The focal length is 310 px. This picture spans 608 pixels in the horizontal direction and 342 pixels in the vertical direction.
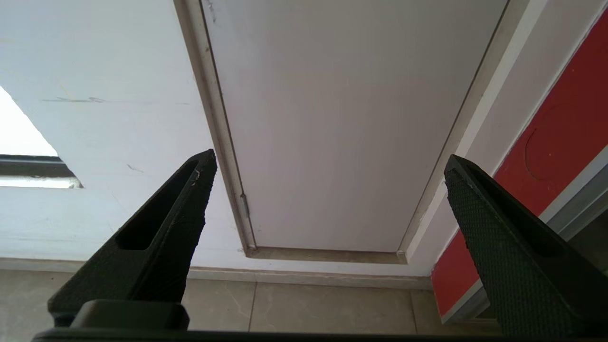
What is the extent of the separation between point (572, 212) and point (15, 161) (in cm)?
134.8

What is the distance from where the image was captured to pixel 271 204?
914 mm

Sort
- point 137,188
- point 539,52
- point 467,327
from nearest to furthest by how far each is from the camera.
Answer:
point 539,52 → point 137,188 → point 467,327

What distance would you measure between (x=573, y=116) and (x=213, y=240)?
3.145 ft

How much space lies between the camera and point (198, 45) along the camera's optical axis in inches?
22.66

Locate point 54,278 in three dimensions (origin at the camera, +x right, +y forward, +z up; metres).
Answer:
(-0.991, 1.206, -0.428)

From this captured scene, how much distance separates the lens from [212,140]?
0.703 meters

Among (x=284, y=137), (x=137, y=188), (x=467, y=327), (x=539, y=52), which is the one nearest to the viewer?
(x=539, y=52)

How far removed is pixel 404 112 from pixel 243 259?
29.64 inches

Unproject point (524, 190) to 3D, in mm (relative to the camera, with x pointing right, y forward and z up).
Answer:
(446, 621, -39)

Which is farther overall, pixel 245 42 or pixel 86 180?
pixel 86 180

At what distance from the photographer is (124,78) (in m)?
0.598

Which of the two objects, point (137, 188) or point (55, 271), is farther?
point (55, 271)

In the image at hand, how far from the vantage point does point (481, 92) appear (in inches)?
24.29

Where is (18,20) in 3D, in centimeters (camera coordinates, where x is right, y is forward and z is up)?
(-49.0, 52.8, 25.8)

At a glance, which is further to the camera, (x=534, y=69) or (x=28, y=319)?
(x=28, y=319)

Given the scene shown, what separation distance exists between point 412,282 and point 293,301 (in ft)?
1.480

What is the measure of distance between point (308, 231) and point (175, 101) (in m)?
0.576

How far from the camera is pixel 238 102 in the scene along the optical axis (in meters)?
0.662

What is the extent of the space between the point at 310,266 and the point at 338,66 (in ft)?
2.462

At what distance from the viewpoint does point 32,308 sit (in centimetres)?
113.2

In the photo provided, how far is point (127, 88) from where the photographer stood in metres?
0.614

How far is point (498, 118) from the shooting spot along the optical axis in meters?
0.622
